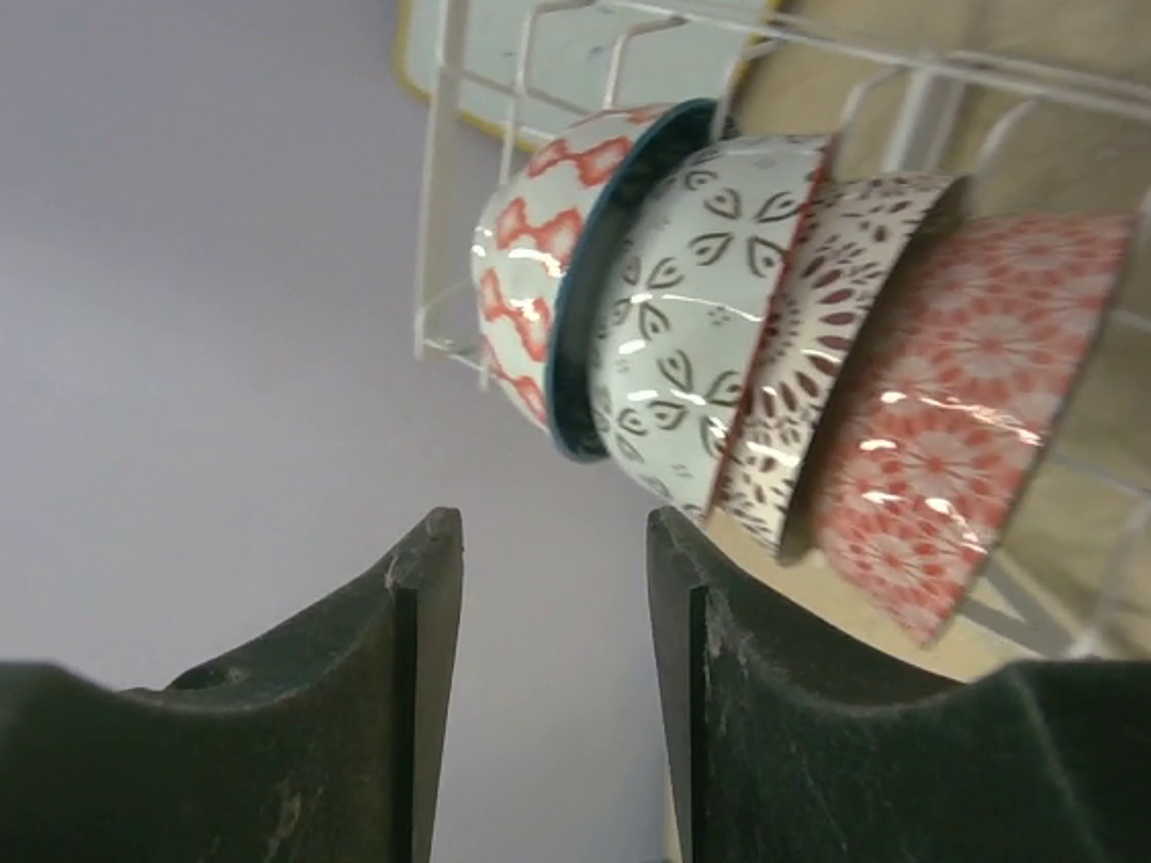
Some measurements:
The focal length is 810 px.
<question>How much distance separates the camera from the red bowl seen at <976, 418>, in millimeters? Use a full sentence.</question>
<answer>In camera coordinates, the red bowl seen at <976, 418> has a depth of 160 mm.</answer>
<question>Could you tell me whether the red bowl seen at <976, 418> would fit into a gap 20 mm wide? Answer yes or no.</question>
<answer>No.</answer>
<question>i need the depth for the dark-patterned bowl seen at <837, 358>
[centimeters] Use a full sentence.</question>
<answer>Along the camera's viewing axis, the dark-patterned bowl seen at <837, 358> is 17.3 cm out.</answer>
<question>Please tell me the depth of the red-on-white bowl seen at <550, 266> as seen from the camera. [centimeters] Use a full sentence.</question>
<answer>The z-distance from the camera to the red-on-white bowl seen at <550, 266> is 20.8 cm.</answer>
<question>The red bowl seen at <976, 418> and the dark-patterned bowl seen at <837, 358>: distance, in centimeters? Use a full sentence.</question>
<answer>Measured in 3D, the distance from the red bowl seen at <976, 418> to the dark-patterned bowl seen at <837, 358> is 3.0 cm.</answer>
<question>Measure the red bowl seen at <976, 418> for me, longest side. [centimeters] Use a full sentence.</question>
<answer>Based on the photo, the length of the red bowl seen at <976, 418> is estimated at 9.6 cm.</answer>
